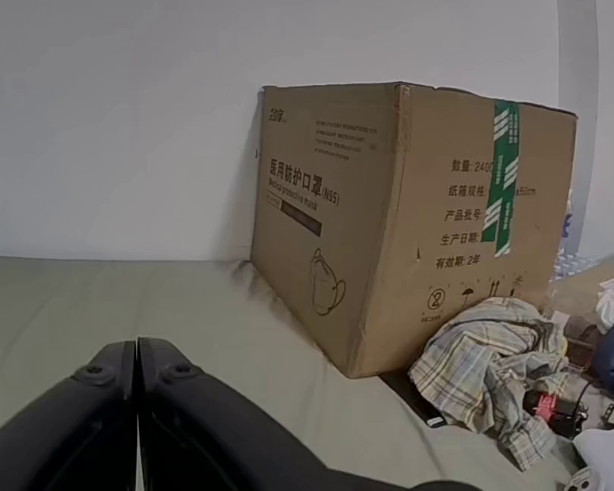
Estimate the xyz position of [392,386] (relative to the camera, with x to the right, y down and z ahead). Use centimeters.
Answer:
(16.3, 24.8, 75.9)

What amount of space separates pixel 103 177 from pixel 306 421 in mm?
799

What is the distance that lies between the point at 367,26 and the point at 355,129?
2.145 feet

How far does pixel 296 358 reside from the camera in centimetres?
80.9

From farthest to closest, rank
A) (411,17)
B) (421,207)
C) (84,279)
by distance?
(411,17)
(84,279)
(421,207)

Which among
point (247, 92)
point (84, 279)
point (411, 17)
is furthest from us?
point (411, 17)

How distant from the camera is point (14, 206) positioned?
948 millimetres

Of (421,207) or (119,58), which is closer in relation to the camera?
(421,207)

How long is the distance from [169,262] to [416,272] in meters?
0.697

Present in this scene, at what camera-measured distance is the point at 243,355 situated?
785mm

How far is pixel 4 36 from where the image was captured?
0.794 metres

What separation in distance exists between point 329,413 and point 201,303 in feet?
1.376

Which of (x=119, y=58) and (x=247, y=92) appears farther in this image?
(x=247, y=92)

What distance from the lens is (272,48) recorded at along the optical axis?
3.664ft

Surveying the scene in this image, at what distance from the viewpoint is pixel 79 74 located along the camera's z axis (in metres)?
0.917

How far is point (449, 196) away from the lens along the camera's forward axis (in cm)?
72.8

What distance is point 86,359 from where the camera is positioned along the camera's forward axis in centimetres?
65.8

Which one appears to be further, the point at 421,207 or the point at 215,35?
the point at 215,35

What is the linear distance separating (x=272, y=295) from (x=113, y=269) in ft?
1.354

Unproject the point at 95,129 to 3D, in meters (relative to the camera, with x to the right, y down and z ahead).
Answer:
(-0.536, -0.294, 0.981)

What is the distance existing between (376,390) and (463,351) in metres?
0.159

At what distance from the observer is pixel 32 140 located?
91.5cm

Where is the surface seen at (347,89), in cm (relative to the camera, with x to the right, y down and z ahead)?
(8.5, -27.4, 76.2)
